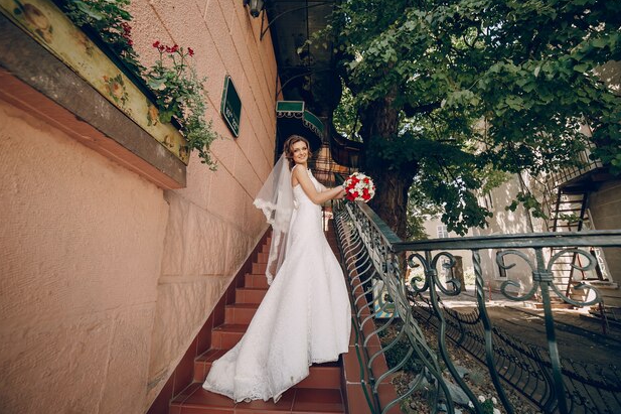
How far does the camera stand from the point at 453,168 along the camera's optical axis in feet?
20.5

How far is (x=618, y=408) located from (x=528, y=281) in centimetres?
986

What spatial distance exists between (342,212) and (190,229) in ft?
12.2

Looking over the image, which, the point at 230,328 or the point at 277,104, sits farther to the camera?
the point at 277,104

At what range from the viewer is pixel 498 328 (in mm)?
6918

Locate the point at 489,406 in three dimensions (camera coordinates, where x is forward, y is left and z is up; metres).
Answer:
(3.61, -2.46, -2.73)

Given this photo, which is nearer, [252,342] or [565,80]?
[252,342]

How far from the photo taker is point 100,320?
4.00 feet

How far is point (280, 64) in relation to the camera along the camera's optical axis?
6699 millimetres

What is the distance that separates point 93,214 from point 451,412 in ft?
6.58

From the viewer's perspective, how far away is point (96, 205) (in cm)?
118

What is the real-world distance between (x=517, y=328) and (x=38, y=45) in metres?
10.4

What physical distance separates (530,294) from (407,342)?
4413mm

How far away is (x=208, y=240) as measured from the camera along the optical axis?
8.36 feet

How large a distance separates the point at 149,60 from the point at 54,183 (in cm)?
108

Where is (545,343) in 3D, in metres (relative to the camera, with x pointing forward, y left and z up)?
(6.48, -5.78, -3.37)

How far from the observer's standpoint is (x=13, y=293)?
2.81ft

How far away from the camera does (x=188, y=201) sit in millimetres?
2141

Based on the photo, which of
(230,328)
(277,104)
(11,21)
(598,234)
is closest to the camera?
(11,21)

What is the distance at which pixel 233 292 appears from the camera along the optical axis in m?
3.27

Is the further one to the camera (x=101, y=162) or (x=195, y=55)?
(x=195, y=55)

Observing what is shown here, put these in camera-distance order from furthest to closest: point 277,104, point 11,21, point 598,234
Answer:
1. point 277,104
2. point 598,234
3. point 11,21

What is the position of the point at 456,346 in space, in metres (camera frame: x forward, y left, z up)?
(5.80, -3.22, -3.07)
